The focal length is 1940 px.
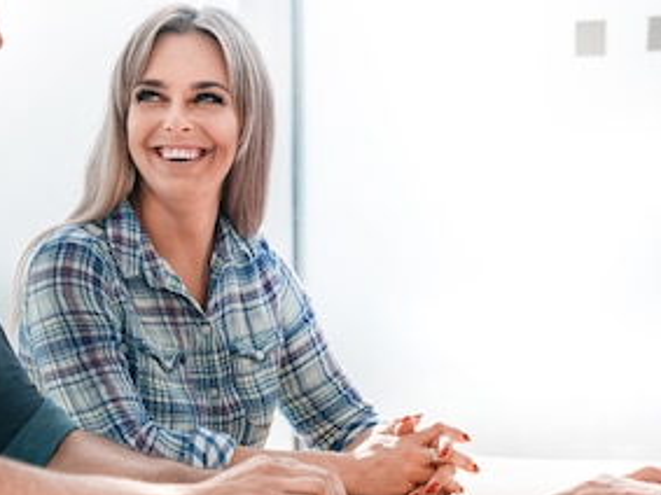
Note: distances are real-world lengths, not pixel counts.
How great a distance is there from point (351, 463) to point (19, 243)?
2014 millimetres

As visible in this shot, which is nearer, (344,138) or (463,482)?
(463,482)

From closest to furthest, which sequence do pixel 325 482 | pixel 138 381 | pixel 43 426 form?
pixel 325 482 < pixel 43 426 < pixel 138 381

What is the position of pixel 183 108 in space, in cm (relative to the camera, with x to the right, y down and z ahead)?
(-23, -21, 298)

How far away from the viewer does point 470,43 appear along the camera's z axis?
3.92 m

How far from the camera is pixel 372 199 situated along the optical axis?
13.1ft

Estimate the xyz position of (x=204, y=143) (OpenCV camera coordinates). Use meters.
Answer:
(-0.19, -0.16, 2.94)

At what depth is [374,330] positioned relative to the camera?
401 centimetres

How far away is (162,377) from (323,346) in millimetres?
335

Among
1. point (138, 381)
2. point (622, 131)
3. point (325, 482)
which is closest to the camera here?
point (325, 482)

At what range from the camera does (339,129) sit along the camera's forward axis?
402cm

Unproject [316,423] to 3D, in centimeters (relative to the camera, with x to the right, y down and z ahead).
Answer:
(-2, 27, 295)

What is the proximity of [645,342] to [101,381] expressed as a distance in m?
1.52

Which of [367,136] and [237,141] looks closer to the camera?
[237,141]

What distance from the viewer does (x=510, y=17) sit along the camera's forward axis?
389cm

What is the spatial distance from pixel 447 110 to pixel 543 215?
0.96 feet

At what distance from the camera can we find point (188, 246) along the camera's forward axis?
2.92 m

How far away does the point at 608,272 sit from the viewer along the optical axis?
383cm

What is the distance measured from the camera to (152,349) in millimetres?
2740

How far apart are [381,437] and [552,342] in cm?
140

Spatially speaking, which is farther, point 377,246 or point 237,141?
point 377,246

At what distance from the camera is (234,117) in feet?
9.89

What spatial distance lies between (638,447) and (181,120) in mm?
1324
